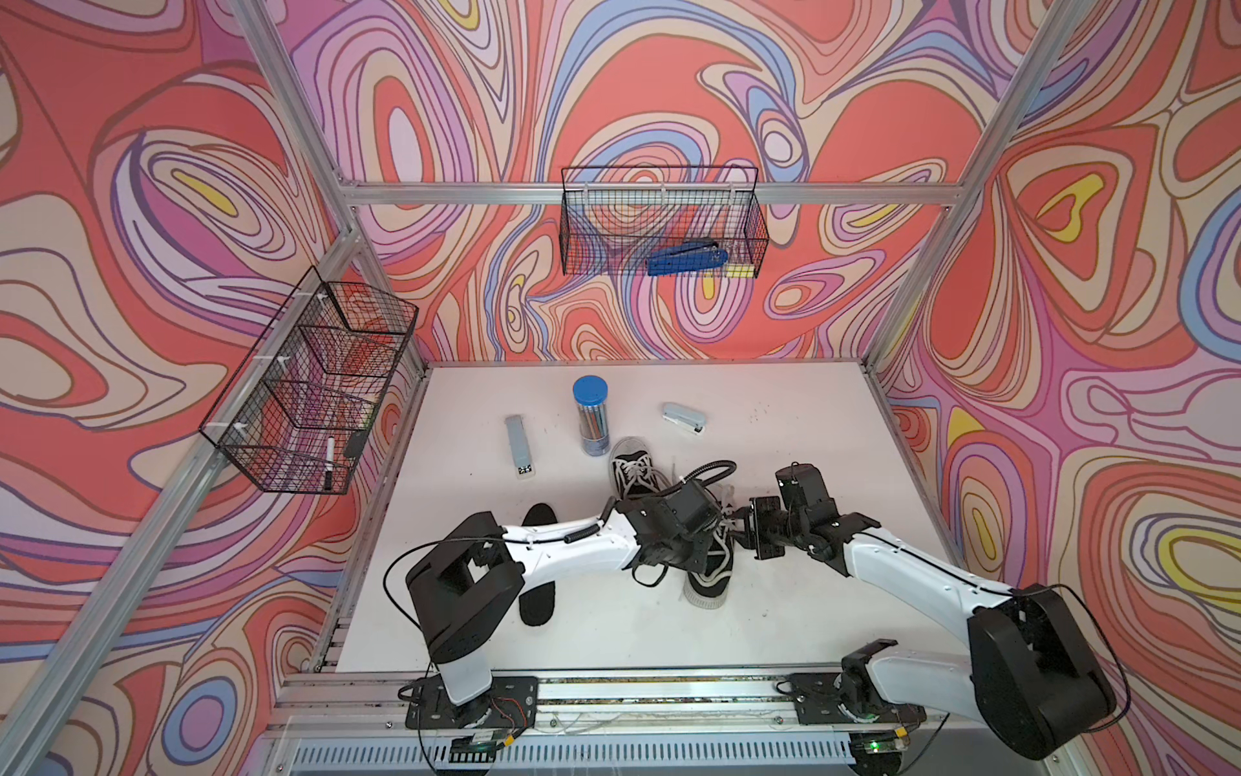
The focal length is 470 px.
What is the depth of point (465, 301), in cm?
112.1
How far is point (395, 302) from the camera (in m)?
0.857
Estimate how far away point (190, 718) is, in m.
0.600
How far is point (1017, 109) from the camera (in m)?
0.786
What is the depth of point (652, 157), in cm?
89.0
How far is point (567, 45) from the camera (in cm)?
76.2
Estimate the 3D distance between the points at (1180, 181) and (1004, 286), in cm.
26.4
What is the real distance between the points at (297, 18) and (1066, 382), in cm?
128.3
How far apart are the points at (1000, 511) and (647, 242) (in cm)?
84.2
